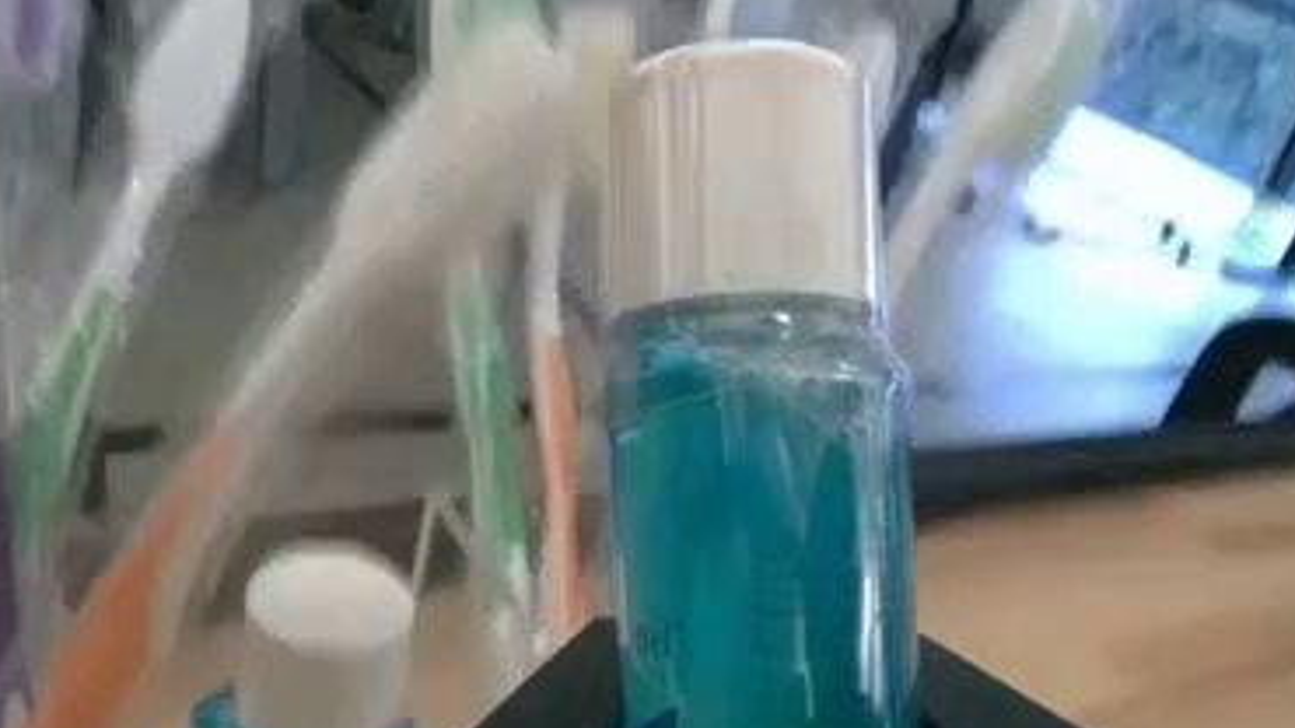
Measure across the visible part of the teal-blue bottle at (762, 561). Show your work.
True size ≈ 2.2 cm
Endpoints: (613, 569), (910, 555)
Size in pixels = sqrt((910 - 613)^2 + (569 - 555)^2) = 297 px
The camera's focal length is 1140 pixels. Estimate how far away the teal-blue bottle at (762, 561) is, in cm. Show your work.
Distance from the camera = focal length * true size / size in pixels = 1140 * 2.2 / 297 = 8.4 cm
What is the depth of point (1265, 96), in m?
4.58
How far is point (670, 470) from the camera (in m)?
0.08
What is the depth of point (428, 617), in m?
0.30
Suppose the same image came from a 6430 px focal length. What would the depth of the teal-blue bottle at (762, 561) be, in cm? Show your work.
Distance from the camera = focal length * true size / size in pixels = 6430 * 2.2 / 297 = 47.6 cm
